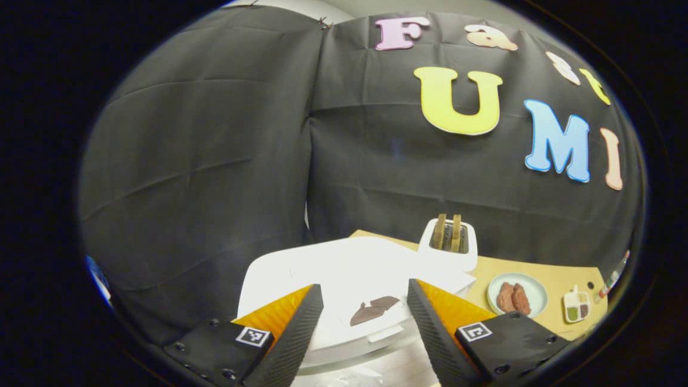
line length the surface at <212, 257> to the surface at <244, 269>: 145mm.
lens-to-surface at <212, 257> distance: 476mm.
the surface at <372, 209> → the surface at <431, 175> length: 253mm.
